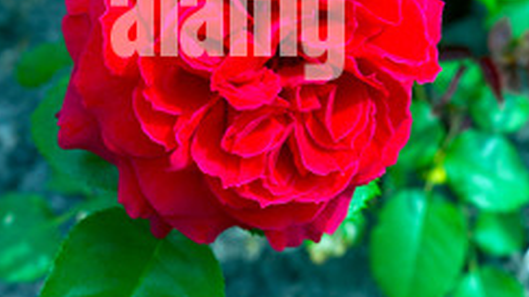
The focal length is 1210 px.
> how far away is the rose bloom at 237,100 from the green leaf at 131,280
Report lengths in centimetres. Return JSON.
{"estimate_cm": 7.6}
